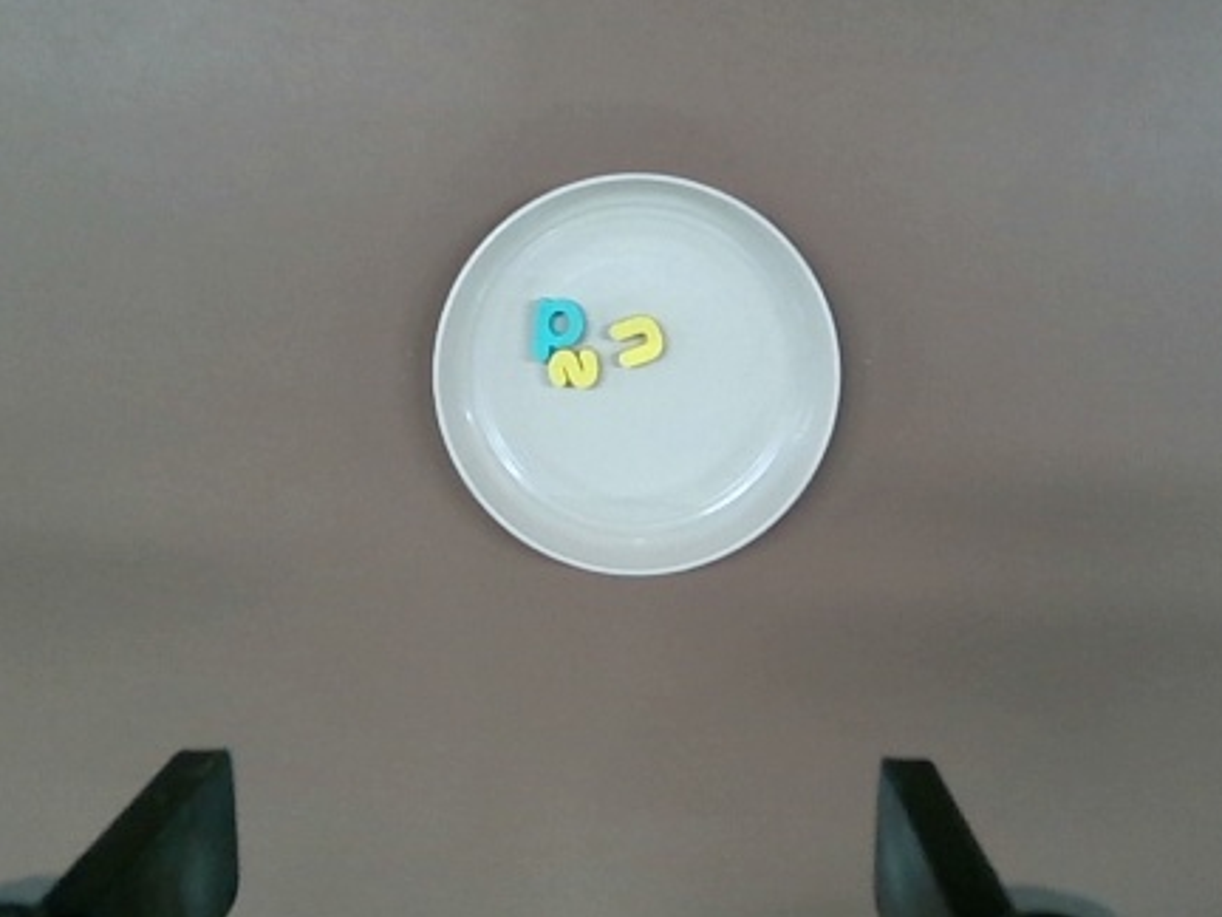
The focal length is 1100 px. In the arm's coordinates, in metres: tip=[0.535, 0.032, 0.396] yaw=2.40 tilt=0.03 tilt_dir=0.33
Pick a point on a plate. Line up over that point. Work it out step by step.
Plate: at (652, 471)
Going straight down, the gripper lands at: (618, 394)
Error right in the image ≈ 0.017 m
Error up in the image ≈ -0.040 m
Image right, in the arm's axes = (cos(yaw), sin(yaw)) = (cos(2.40), sin(2.40)) = (-0.737, 0.675)
Image up, in the arm's axes = (-sin(yaw), cos(yaw)) = (-0.675, -0.737)
Move = error right * image right + error up * image up = 0.017 * (-0.737, 0.675) + (-0.040) * (-0.675, -0.737) = (0.014, 0.041) m
Target = tip + move = (0.535, 0.032) + (0.014, 0.041) = (0.549, 0.073) m
Length of the move = sqrt(0.014^2 + 0.041^2) = 0.043 m
Lined up to begin with (within 0.02 m)? 0.043 >= 0.02, so no
